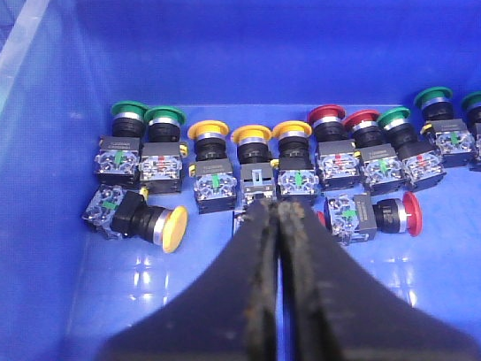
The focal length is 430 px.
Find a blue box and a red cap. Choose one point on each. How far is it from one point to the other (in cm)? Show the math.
Blue box: pixel (243, 49), depth ≈ 38.6 cm
Red cap: pixel (335, 111), depth ≈ 41.7 cm
Gap in the image plane ≈ 10.1 cm
Depth gap = 41.7 - 38.6 = 3.1 cm
Total distance = √(gap in the image plane² + depth gap²) = √(10.1² + 3.1²) = 10.6 cm
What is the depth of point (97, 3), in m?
0.338
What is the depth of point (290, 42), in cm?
38.3
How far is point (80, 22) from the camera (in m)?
0.339
